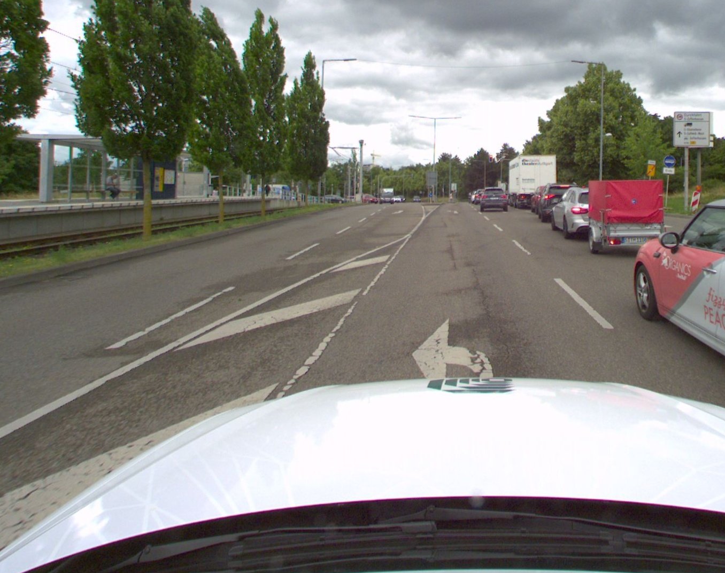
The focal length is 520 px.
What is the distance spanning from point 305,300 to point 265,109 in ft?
70.9

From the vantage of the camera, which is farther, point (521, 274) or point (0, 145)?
point (0, 145)

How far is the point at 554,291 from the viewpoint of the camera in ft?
23.5

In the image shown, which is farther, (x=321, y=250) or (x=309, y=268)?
(x=321, y=250)

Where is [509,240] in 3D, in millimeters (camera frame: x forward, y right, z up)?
(13625, 4001, 1175)

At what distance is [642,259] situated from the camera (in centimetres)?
543

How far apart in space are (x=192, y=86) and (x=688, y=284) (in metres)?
14.6

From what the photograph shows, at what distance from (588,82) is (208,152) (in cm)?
3462

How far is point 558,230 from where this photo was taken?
16275mm

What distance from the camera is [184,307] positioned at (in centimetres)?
727

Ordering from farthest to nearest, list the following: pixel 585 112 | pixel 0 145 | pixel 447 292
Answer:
pixel 585 112 > pixel 0 145 > pixel 447 292

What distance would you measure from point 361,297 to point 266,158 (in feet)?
64.5

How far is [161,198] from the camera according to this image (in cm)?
3236

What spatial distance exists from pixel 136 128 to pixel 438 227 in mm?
9879

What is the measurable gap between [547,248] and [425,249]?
286 centimetres

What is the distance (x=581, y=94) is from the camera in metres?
41.6

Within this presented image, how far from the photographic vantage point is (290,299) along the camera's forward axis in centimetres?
739

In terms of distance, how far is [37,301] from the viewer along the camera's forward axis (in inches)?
320

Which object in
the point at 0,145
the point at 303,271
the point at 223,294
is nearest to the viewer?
the point at 223,294

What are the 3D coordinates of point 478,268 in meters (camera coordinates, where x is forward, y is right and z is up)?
(9.34, 2.14, 0.31)

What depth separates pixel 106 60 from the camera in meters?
13.6

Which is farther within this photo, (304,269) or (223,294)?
(304,269)

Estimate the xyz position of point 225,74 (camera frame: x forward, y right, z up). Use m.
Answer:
(19.88, -5.13, 7.93)
